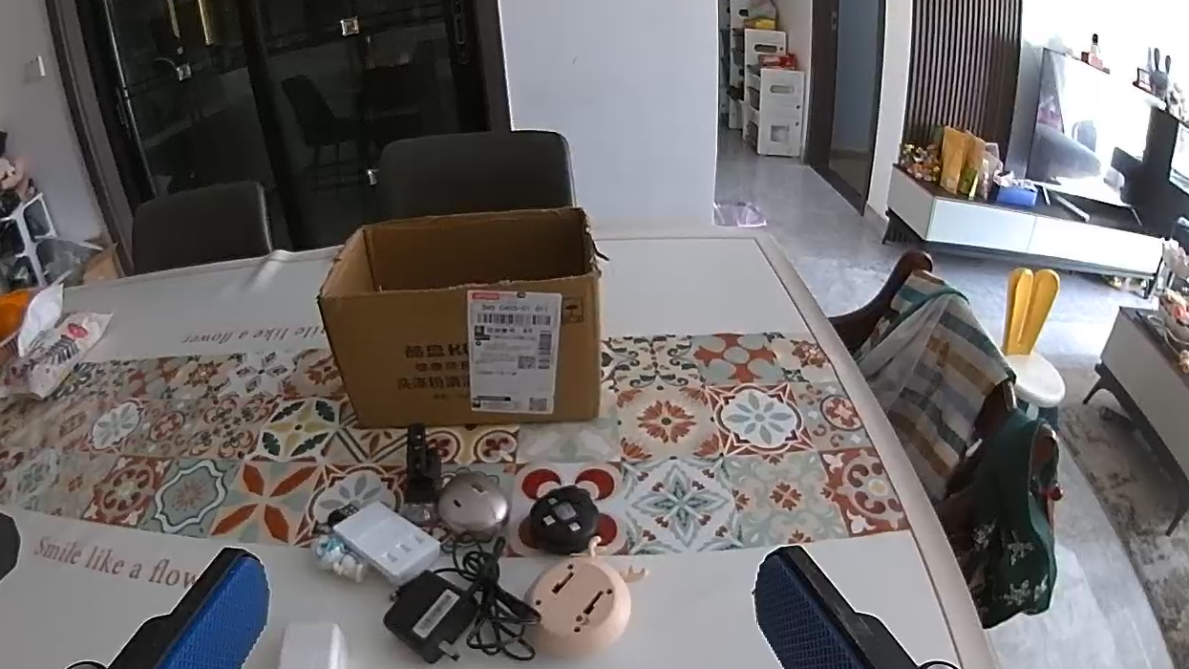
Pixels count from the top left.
Operator: Any idea how wide the round beige gadget near (580, 607) is in millimetres?
Robot: 61 millimeters
Operator: What depth does the camera see the patterned tile-print runner near (169, 483) at in millimetres?
Robot: 524 millimeters
